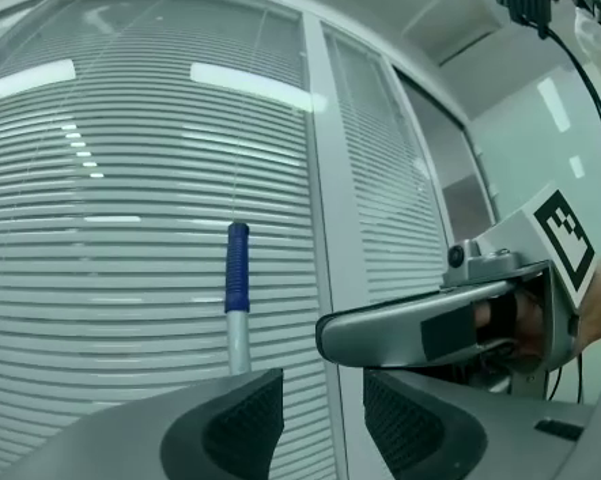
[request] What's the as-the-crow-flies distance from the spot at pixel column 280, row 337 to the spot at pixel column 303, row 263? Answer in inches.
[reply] Approximately 5.3 in.
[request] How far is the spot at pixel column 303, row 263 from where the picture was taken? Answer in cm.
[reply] 36.3 cm or so.
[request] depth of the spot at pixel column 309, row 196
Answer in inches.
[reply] Looks like 16.3 in.
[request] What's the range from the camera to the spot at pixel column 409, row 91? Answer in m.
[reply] About 1.061 m.
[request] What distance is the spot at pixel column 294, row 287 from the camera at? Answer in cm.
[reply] Estimated at 34.2 cm.
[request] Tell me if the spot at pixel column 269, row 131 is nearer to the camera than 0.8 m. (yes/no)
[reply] yes
